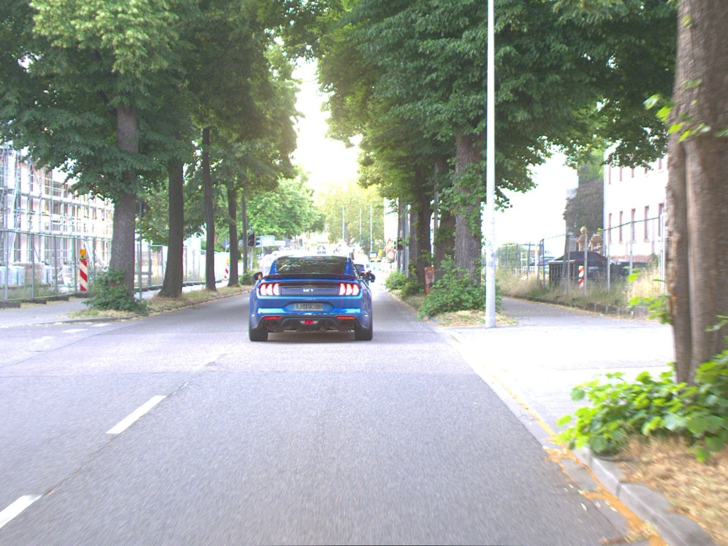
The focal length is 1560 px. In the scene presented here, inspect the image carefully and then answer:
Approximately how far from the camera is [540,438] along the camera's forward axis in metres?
12.0

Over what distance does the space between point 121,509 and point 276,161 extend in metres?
67.2

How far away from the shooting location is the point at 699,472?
910cm

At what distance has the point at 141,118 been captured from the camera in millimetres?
39147

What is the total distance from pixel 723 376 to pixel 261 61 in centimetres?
4023

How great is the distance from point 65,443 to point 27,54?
2820 centimetres

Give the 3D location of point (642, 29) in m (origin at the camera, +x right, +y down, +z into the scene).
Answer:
(5.79, -5.02, 32.28)

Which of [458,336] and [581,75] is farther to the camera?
[581,75]

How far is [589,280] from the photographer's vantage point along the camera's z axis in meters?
49.8

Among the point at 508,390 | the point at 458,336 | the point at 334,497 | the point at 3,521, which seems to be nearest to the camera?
the point at 3,521

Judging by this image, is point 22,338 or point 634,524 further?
point 22,338

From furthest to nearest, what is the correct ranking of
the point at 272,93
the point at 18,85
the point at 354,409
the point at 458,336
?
1. the point at 272,93
2. the point at 18,85
3. the point at 458,336
4. the point at 354,409

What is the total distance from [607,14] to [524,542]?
81.0 feet

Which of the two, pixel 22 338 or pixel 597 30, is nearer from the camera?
pixel 22 338

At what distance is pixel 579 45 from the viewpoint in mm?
32424

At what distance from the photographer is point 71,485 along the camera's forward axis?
31.4ft

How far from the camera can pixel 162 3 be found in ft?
106

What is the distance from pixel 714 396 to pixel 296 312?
1378cm

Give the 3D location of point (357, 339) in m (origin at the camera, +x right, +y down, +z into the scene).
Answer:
(-0.09, 0.98, 23.15)

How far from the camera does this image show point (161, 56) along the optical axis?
36921 millimetres

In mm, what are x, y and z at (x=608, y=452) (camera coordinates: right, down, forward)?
(1536, 1118, 9794)

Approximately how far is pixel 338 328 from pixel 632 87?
47.3ft

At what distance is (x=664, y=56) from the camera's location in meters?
35.6
